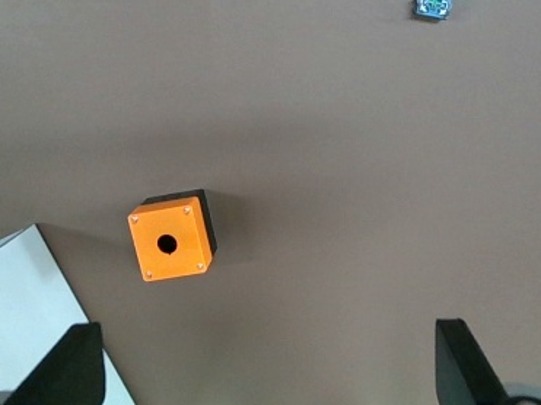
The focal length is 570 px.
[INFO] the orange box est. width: 0.082 m.
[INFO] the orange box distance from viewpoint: 0.603 m.
